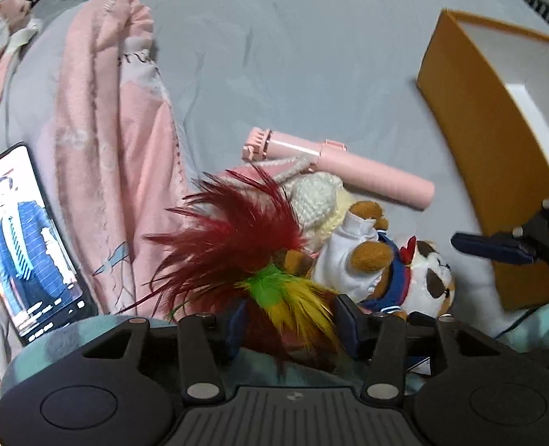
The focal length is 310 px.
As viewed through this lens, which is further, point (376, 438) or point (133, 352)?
point (133, 352)

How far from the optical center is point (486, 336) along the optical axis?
2.80 inches

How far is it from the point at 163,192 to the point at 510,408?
0.887 ft

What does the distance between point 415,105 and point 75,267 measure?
38.1cm

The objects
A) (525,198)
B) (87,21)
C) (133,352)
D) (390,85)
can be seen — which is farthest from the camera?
(390,85)

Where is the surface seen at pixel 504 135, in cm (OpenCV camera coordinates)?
(19.6, -7.7, 19.9)

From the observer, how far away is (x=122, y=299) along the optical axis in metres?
0.20

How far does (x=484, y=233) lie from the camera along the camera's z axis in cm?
25.5

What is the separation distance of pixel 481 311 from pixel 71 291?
341 mm

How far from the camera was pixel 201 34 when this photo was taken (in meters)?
0.39

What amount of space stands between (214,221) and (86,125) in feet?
0.43

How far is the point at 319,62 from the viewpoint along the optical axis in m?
0.35

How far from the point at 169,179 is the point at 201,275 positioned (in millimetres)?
129

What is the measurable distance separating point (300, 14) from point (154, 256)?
42.1 centimetres

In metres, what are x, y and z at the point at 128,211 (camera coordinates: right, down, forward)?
(-0.126, -0.010, 0.242)

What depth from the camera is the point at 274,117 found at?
1.038 ft

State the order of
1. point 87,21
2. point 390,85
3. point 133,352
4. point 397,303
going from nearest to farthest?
point 133,352, point 397,303, point 87,21, point 390,85

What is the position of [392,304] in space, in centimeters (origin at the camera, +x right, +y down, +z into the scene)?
(6.9, 4.8, 16.4)

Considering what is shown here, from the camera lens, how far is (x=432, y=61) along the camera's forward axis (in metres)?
0.28

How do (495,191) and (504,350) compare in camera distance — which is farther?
(495,191)

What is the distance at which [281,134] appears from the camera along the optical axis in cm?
26.2

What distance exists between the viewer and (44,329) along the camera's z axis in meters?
0.16

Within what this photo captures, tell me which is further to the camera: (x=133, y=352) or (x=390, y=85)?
(x=390, y=85)
